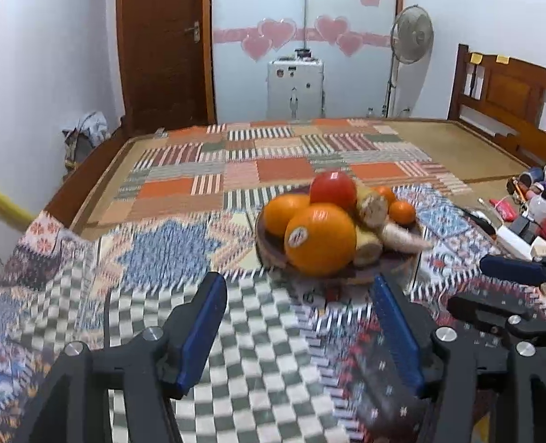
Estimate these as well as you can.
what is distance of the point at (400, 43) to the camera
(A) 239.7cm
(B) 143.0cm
(B)
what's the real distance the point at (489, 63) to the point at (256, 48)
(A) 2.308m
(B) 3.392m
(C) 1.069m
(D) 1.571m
(D)
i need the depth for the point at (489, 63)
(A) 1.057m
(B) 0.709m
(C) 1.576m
(A)
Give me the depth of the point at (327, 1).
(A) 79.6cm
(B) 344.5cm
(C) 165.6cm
(C)
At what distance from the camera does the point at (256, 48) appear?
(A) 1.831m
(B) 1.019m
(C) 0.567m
(A)
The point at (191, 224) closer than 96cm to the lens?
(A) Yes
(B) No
(A)
